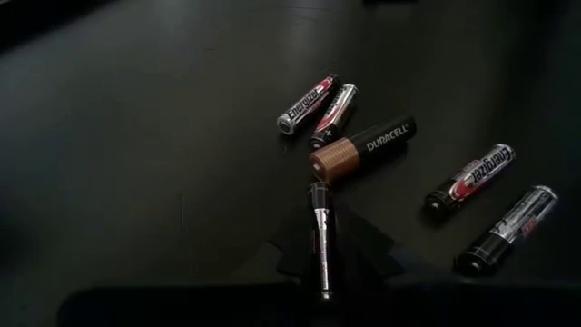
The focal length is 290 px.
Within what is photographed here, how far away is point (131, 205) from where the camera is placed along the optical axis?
96 millimetres

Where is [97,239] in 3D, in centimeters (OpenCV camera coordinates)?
(-6.1, 2.3, 9.1)

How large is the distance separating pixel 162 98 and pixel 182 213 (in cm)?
6.6

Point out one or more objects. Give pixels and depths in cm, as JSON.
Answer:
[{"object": "slim silvery battery", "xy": [320, 238], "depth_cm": 8.2}]

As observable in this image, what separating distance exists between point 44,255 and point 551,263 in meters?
0.144

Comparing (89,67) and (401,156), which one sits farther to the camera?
(89,67)

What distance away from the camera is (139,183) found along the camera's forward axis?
0.332ft

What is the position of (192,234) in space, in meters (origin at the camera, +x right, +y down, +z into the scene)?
(-0.030, 0.020, 0.087)

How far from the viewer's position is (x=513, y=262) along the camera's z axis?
0.074 m

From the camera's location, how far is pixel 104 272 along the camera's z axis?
3.31 inches

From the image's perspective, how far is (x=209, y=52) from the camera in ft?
0.499

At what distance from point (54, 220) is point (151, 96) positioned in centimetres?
6.4

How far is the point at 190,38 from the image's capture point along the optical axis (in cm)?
16.2

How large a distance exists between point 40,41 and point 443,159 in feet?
0.744

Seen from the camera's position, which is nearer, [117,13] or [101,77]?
[101,77]

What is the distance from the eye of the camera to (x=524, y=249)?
0.075m

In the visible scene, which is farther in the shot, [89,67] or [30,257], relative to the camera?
[89,67]

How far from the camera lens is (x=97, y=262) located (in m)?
0.086
